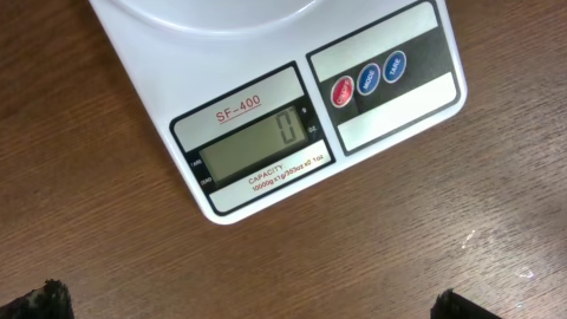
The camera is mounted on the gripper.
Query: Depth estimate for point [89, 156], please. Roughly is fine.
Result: 20 cm
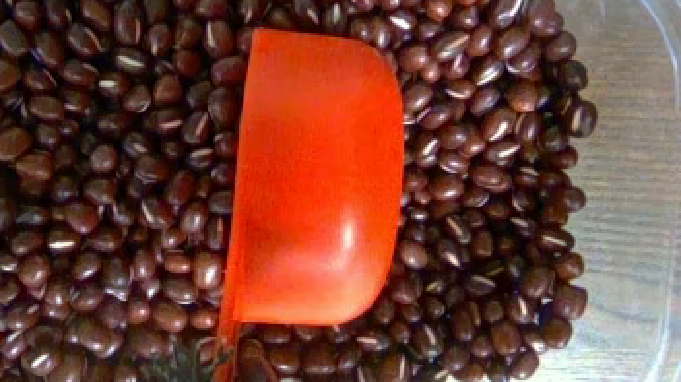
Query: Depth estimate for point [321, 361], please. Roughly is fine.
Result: 14 cm
